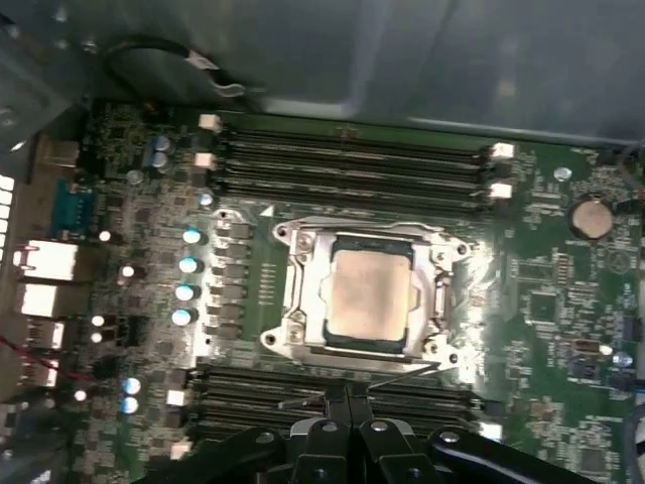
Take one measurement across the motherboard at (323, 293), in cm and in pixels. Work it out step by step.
True span ≈ 28.6 cm
Endpoints: (91, 293), (637, 293)
Apparent span = 637 - 91 = 546 px
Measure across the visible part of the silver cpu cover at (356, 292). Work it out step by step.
True span ≈ 8.2 cm
Endpoints: (286, 285), (447, 303)
Apparent span = √((447 - 286)² + (303 - 285)²) = 162 px
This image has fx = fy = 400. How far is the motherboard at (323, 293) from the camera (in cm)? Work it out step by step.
Distance = focal length · true span / apparent span = 400 · 28.6 / 546 = 21.0 cm
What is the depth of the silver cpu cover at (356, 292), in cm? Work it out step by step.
Distance = focal length · true span / apparent span = 400 · 8.2 / 162 = 20.2 cm
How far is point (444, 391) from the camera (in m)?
0.20
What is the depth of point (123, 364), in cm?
20.3
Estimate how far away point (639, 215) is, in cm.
21.1
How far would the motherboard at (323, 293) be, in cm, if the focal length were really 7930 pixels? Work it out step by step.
Distance = focal length · true span / apparent span = 7930 · 28.6 / 546 = 415.4 cm
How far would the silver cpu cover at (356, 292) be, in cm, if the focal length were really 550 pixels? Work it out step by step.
Distance = focal length · true span / apparent span = 550 · 8.2 / 162 = 27.8 cm
